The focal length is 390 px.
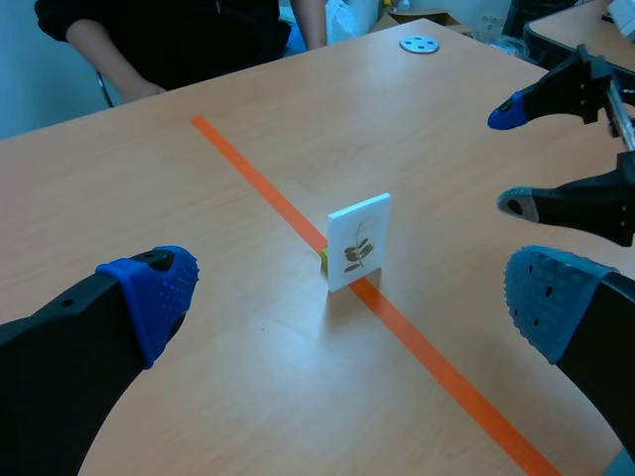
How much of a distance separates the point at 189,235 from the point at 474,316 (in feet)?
0.979

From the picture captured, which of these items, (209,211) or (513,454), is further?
(209,211)

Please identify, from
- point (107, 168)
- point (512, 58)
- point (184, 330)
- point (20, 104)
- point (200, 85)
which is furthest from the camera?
point (20, 104)

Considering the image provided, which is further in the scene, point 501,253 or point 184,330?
point 501,253

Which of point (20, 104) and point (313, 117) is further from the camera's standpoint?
point (20, 104)

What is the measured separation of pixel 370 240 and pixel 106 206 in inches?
11.98

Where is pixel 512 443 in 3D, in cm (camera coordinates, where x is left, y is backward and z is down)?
(-14.4, -29.0, 15.0)

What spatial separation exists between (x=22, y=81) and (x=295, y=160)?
803 millimetres

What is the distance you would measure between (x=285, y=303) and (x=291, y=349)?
0.151 ft

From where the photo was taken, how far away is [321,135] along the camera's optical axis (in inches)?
21.16

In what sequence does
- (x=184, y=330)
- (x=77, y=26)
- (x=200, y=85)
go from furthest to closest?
(x=77, y=26), (x=200, y=85), (x=184, y=330)

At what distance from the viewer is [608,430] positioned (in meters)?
0.298

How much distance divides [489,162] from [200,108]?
413mm

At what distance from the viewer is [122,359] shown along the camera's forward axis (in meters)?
0.088

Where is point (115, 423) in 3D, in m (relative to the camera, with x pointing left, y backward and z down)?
(0.157, -0.296, 0.137)

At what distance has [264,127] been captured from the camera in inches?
21.50

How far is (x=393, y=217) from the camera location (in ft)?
1.439

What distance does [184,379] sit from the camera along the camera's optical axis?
31.9cm

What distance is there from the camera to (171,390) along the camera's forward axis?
31.3cm

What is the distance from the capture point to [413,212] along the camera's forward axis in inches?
17.54

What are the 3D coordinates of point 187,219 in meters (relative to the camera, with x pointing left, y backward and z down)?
(0.148, -0.431, -0.028)

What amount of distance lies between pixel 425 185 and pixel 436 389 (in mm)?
250

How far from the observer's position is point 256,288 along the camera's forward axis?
37.6cm
